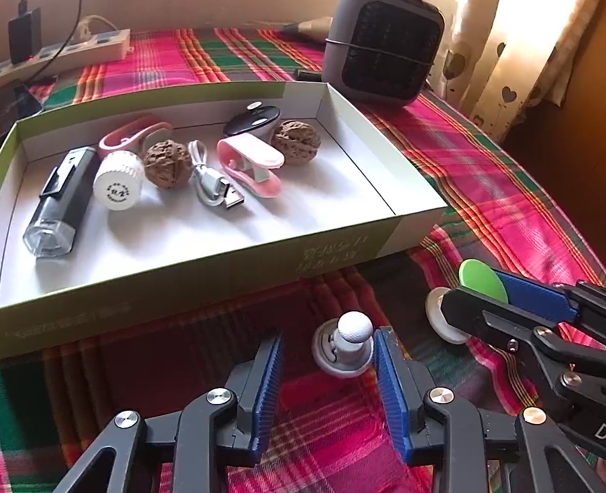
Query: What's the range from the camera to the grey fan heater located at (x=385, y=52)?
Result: Looks like 25.7 centimetres.
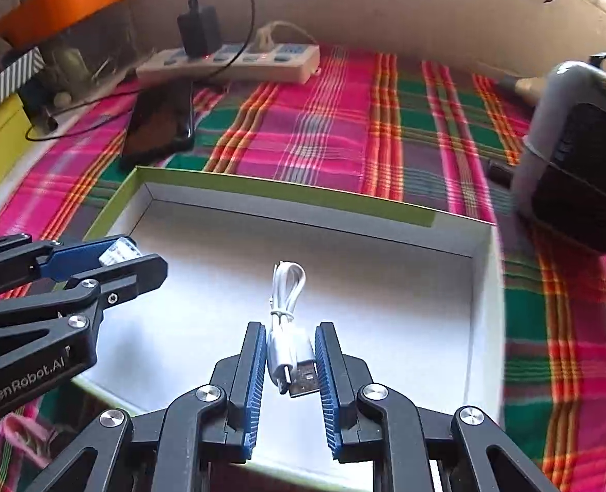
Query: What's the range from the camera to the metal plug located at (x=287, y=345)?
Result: Looks like 11.7 centimetres.
